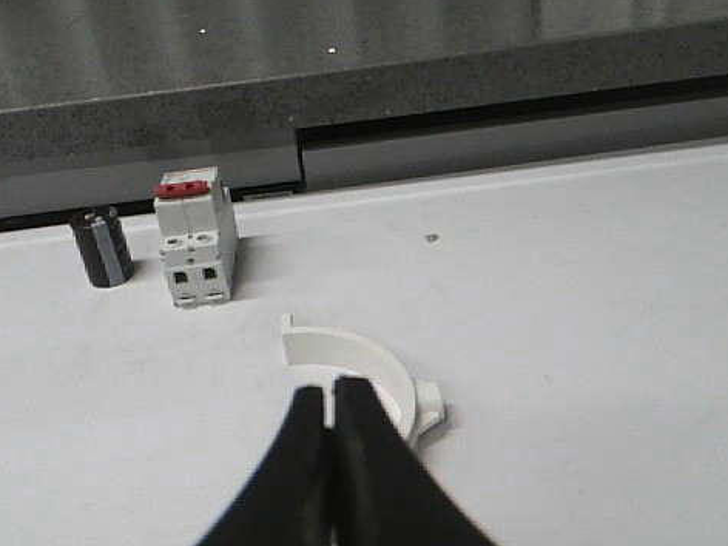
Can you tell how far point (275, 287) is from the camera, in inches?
Estimated at 18.5 inches.
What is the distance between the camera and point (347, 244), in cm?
Its depth is about 50.2 centimeters.
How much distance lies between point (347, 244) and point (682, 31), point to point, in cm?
approx 26.2 centimeters
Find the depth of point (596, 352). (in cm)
Its depth is about 38.9 centimeters.
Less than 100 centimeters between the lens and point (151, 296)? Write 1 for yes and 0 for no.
1
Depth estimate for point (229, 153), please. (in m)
Its depth is about 0.547 meters.
